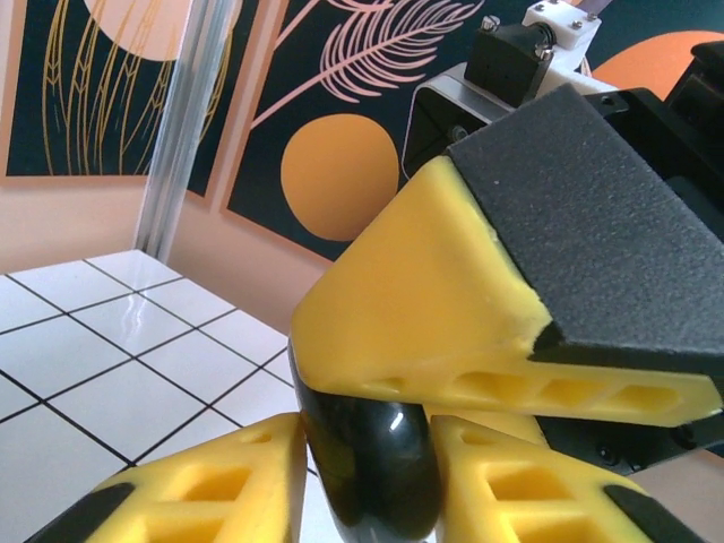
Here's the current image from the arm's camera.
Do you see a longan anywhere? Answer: Nope.
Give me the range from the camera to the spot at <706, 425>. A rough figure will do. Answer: 10 cm.
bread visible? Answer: Nope.
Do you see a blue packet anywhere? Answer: Nope.
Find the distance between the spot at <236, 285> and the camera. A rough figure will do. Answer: 71 cm.
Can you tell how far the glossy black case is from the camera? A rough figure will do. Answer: 7 cm.
